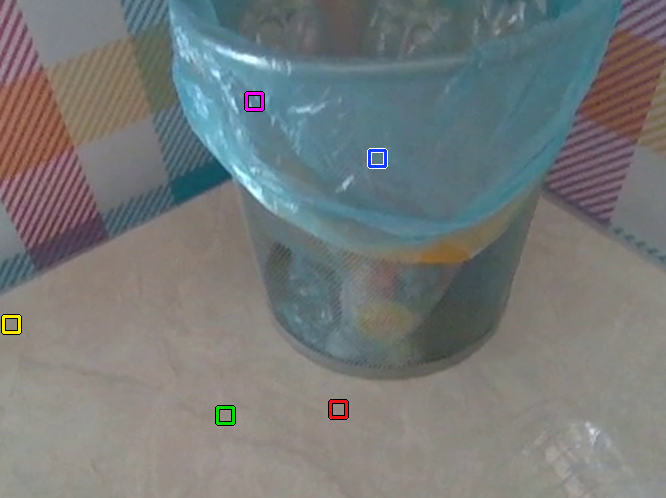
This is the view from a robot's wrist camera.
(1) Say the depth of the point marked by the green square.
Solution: In camera coordinates, the point marked by the green square has a depth of 51.8 centimeters.
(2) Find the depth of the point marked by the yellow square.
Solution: The point marked by the yellow square sits 60.0 centimeters from the camera.
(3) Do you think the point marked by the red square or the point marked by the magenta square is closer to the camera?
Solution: Of the point marked by the red square and the point marked by the magenta square, nearest the camera position is the point marked by the magenta square.
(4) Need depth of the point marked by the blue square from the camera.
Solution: The camera depth at the point marked by the blue square is 36.2 centimeters.
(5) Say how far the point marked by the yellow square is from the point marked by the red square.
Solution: The Euclidean distance from the point marked by the yellow square to the point marked by the red square measures 31.9 centimeters.
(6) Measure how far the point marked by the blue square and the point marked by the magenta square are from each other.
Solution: As the crow flies, the point marked by the blue square to the point marked by the magenta square is 7.2 centimeters.
